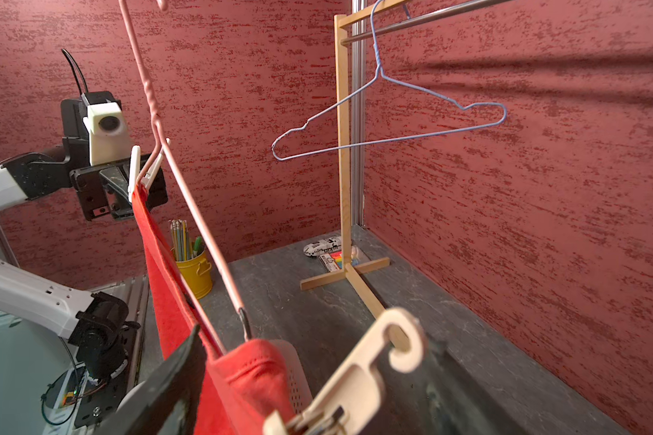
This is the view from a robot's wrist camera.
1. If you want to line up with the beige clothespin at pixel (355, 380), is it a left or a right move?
right
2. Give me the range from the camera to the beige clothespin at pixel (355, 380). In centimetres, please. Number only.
8
